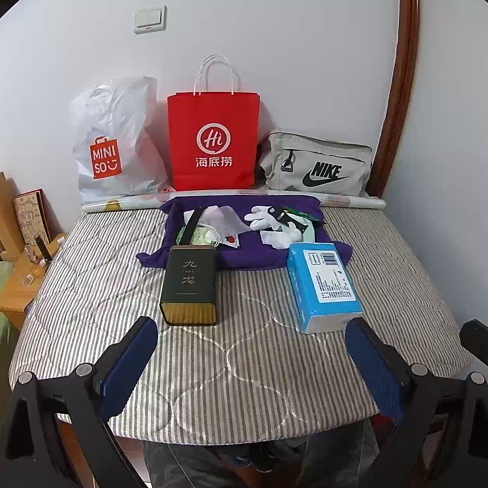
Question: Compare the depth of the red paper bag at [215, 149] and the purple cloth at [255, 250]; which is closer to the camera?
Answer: The purple cloth.

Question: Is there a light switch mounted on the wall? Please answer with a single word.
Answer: Yes

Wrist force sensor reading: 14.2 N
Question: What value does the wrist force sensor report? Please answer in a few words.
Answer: 14.2 N

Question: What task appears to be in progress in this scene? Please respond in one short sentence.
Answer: Assorted items on a table appear to be being arranged or sorted.

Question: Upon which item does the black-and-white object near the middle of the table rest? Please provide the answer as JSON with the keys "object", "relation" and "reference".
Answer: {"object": "black-and-white object", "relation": "on", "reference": "purple cloth"}

